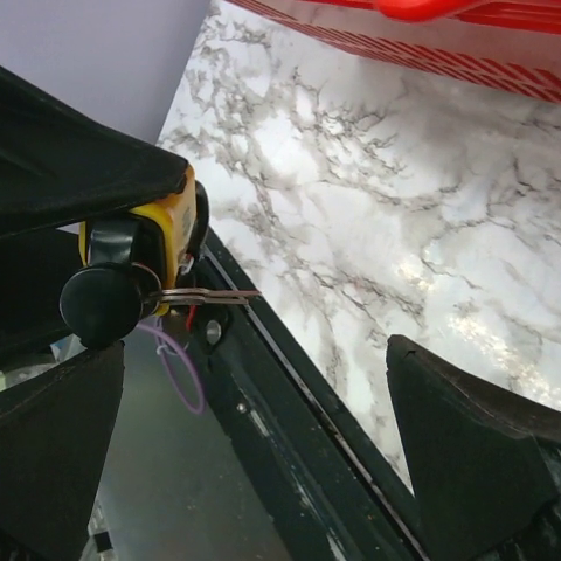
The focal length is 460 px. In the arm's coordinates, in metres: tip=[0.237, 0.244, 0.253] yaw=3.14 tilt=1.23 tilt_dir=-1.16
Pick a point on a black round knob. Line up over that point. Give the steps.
Black round knob: at (102, 297)
Spot straight below the gripper: (530, 348)
Error right in the image ~ -0.003 m
Error up in the image ~ 0.012 m
Image right, in the arm's axes = (cos(yaw), sin(yaw)) = (cos(3.14), sin(3.14)) = (-1.000, 0.002)
Image up, in the arm's axes = (-sin(yaw), cos(yaw)) = (-0.002, -1.000)
Move = error right * image right + error up * image up = -0.003 * (-1.000, 0.002) + 0.012 * (-0.002, -1.000) = (0.003, -0.012) m
Goal = tip + move = (0.237, 0.244) + (0.003, -0.012) = (0.240, 0.232) m
Length of the move = sqrt(0.003**2 + (-0.012)**2) = 0.012 m
Lined up before moving (within 0.02 m)? 0.012 < 0.02, so yes
